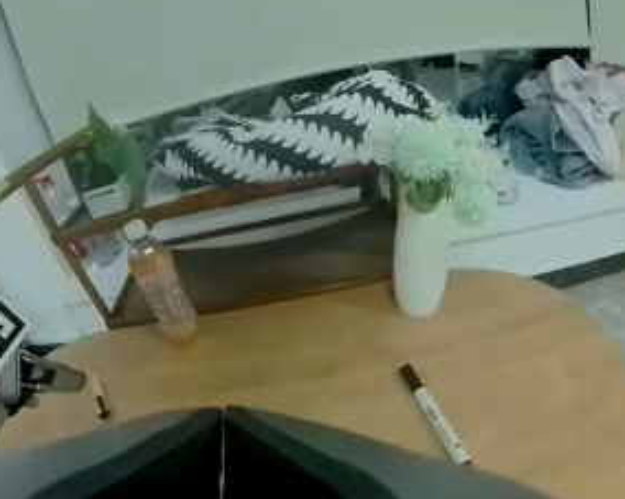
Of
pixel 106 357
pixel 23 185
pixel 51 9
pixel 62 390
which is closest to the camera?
pixel 62 390

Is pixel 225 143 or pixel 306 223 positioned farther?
pixel 306 223

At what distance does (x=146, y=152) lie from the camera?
0.54m

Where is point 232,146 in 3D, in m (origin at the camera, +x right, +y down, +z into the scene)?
(-0.103, -0.139, 0.423)

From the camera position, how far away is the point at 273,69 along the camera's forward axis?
827 mm

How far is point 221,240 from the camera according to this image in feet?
2.72

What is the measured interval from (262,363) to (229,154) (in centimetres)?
30.0

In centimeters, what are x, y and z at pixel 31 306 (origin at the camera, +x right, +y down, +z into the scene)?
(-100.3, 21.8, 91.9)

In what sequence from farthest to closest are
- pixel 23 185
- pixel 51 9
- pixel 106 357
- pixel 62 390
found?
pixel 51 9, pixel 106 357, pixel 23 185, pixel 62 390

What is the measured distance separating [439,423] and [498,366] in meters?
0.12

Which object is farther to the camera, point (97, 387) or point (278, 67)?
point (278, 67)

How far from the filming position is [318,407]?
0.40m

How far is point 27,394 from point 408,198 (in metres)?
0.50

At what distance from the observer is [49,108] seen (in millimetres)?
775

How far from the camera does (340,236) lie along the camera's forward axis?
763 millimetres

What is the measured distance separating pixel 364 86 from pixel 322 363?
0.38 m

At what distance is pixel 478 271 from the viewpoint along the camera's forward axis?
0.57 meters

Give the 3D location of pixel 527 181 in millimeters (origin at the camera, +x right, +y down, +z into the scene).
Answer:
(651, -198, 959)

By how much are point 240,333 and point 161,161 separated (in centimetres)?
32.5

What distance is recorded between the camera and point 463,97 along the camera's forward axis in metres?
1.32

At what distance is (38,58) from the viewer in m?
0.69

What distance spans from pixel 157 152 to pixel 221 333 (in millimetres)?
347

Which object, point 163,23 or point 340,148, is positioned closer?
point 340,148
